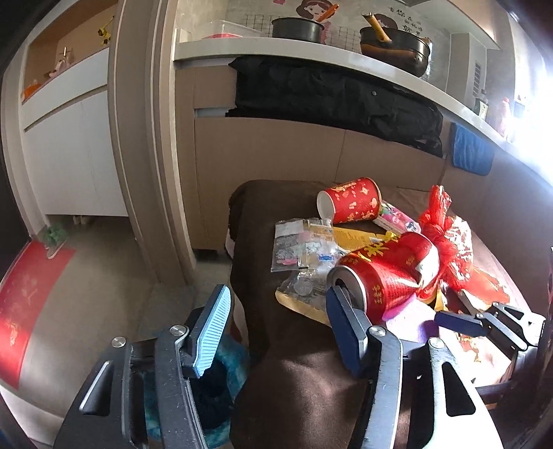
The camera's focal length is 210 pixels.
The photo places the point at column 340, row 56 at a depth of 15.4 in.
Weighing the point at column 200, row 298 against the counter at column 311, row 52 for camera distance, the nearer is the counter at column 311, row 52.
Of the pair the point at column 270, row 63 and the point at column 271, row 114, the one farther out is the point at column 271, row 114.
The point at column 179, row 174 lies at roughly 24.4 in from the camera.
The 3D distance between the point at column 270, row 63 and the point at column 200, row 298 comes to 31.5 in.
